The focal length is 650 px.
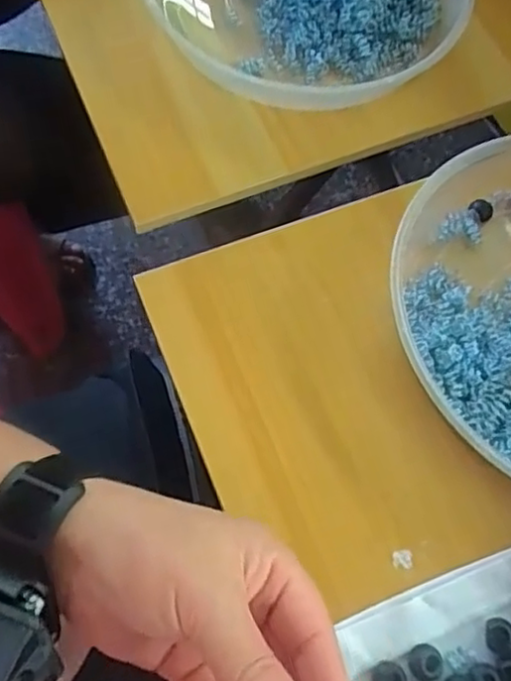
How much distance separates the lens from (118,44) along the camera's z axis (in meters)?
0.486

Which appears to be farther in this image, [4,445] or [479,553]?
[479,553]

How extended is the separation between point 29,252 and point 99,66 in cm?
34.7

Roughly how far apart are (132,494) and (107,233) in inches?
28.36

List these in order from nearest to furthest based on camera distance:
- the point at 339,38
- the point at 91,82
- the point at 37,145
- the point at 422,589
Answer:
1. the point at 422,589
2. the point at 339,38
3. the point at 91,82
4. the point at 37,145

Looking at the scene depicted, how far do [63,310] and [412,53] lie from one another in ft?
2.114

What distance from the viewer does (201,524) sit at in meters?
0.281

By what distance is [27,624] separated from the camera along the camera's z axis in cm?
25.3

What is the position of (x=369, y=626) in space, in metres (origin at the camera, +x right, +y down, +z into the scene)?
(0.056, 0.141, 0.330)

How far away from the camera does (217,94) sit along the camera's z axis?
0.454 m

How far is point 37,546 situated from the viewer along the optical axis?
26.6 centimetres

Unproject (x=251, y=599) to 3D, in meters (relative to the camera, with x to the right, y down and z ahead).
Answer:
(-0.002, 0.107, 0.278)

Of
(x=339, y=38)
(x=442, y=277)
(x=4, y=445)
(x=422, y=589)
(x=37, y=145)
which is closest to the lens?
(x=4, y=445)

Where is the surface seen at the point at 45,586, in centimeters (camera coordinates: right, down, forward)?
(-8.6, 10.0, 27.1)

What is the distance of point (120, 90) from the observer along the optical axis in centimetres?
48.7

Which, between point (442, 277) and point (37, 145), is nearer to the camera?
point (442, 277)

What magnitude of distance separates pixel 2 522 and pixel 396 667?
0.642 feet

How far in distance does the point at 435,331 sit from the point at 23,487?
0.758ft

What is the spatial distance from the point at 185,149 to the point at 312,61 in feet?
0.368

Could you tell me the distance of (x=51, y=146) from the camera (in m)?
0.677

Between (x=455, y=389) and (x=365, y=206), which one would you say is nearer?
(x=455, y=389)

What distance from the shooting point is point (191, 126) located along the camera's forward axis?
0.474 m

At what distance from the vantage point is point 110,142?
49.3cm
